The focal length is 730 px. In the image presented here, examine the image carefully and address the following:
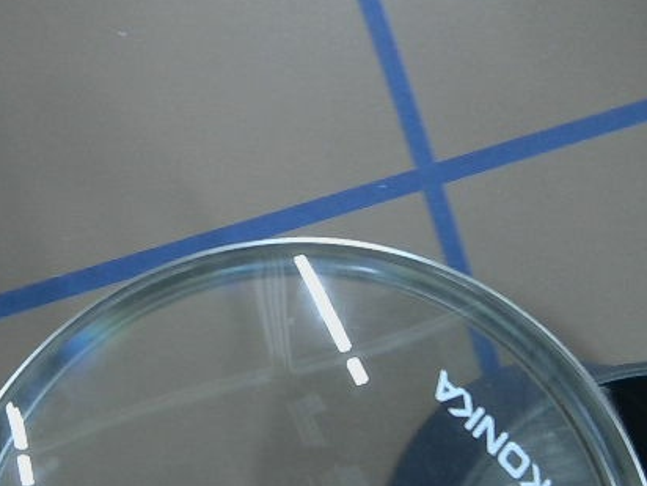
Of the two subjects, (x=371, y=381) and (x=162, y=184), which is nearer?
(x=371, y=381)

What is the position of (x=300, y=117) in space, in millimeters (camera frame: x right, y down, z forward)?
(-10, -56, 331)

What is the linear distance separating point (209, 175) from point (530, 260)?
0.15 meters

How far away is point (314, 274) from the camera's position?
21.9 cm

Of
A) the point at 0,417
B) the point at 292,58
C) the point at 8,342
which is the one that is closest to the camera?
the point at 0,417

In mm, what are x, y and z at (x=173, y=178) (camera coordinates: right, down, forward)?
(-66, -28, 319)

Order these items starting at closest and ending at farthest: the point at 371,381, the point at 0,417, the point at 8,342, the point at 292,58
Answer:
the point at 0,417
the point at 371,381
the point at 8,342
the point at 292,58

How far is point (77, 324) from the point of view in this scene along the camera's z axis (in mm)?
200

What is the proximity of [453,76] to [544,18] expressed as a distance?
0.170 feet

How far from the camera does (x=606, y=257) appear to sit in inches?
13.79

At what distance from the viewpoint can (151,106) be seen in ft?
1.05

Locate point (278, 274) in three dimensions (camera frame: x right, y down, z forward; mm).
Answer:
(-14, 10, 220)

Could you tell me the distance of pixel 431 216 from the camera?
0.34 m

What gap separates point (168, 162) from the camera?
32.0cm

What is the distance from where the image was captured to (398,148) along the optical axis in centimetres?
33.7

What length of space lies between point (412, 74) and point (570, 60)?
7.6 centimetres

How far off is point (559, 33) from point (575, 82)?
24 millimetres

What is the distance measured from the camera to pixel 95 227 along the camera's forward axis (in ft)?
1.02

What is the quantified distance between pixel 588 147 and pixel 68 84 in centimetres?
23.7

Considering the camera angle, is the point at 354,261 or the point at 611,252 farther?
the point at 611,252

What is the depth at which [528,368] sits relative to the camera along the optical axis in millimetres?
221

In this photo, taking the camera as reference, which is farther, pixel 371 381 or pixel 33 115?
pixel 33 115

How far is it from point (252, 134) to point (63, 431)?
15.8 centimetres
